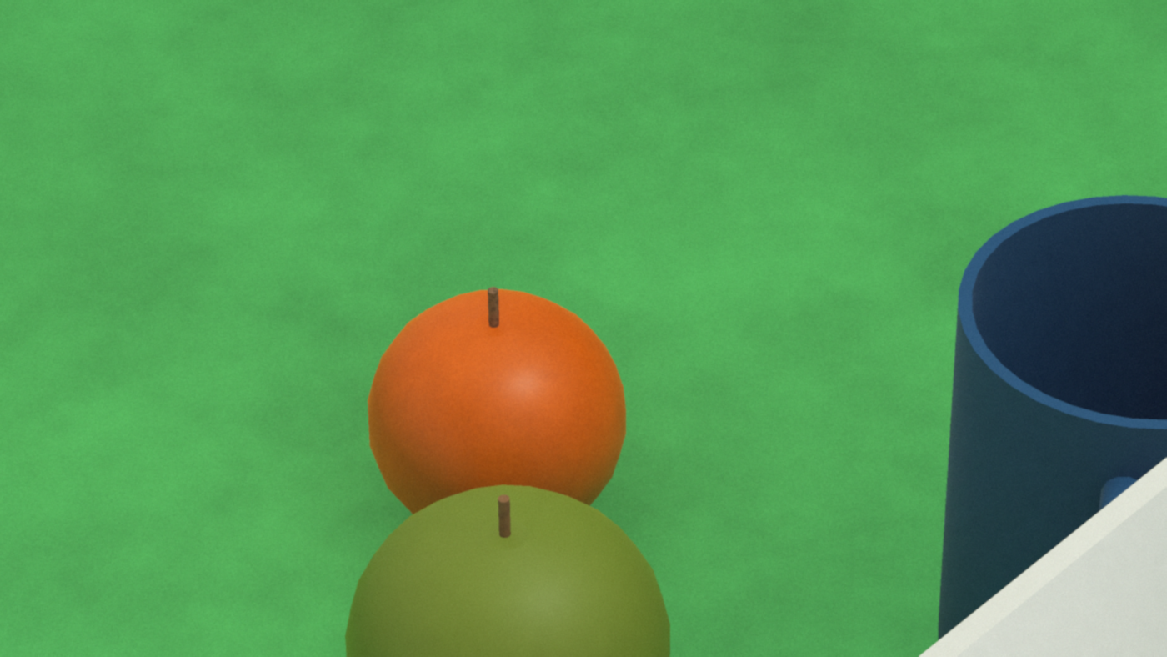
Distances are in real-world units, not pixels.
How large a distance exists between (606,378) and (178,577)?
112 millimetres

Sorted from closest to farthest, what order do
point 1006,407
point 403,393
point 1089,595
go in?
1. point 1089,595
2. point 1006,407
3. point 403,393

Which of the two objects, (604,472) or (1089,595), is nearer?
(1089,595)

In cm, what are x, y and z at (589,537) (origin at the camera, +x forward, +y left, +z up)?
(88.7, -0.1, -4.5)

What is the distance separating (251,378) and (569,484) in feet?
0.37

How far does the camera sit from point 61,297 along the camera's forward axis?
105.2 centimetres

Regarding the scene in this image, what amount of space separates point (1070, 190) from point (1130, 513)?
1.183ft

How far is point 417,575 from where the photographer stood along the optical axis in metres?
0.88

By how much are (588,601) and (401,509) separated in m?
0.12

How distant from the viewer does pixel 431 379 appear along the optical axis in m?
0.95

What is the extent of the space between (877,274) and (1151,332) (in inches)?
5.08

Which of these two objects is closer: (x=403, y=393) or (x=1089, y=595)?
(x=1089, y=595)

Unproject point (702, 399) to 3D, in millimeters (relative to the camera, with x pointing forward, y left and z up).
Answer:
(1018, -29, -18)

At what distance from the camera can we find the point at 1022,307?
92.7cm

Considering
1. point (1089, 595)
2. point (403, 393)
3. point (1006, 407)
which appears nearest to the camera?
point (1089, 595)

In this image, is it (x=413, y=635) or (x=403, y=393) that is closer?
(x=413, y=635)

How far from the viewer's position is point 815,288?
3.452 feet

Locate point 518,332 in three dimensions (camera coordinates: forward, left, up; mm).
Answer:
(951, 15, -1)

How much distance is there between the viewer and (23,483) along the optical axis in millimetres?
997

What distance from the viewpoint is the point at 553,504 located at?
2.932ft

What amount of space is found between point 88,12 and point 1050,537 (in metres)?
0.38

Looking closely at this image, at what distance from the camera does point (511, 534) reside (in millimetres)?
883

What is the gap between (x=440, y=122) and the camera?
1.11 m
